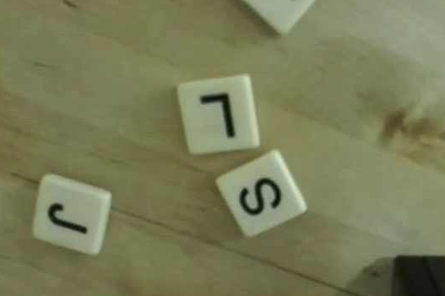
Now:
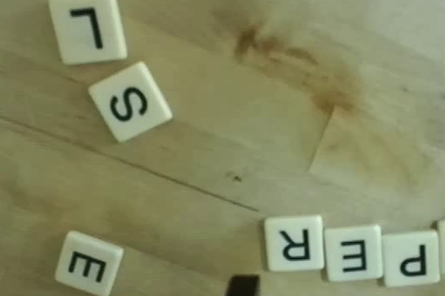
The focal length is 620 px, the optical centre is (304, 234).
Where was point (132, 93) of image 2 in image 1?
[265, 184]
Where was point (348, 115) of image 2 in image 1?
out of view
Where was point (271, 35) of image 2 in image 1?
[422, 118]
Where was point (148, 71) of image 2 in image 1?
[282, 160]
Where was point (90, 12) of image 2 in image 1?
[223, 98]
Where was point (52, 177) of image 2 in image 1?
[169, 273]
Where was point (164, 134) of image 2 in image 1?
[296, 227]
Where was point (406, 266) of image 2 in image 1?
out of view
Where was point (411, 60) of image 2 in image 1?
out of view
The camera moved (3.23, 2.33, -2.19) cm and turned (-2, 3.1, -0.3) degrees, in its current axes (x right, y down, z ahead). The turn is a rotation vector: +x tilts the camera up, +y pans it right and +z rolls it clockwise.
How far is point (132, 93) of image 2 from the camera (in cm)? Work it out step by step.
Same point in image 1: (265, 184)
Lens distortion: small
Corrected for the turn = (265, 184) rotated by (2, -3.1, 0.3) degrees = (231, 162)
Shift in x = 231 - 132 = 99 px
Pixels from centre = 231 - 304 = -73 px
Depth = (focal length * move right - pixels from centre * move ahead) / shift = (620 * 3.23 - (-73) * (-2.19)) / 99 = (2002.6 - 159.87) / 99 = 1842.73 / 99 = 18.6 cm
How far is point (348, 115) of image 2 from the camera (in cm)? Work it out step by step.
Same point in image 1: out of view, so can't triangulate
Depth ~ 19.2 cm
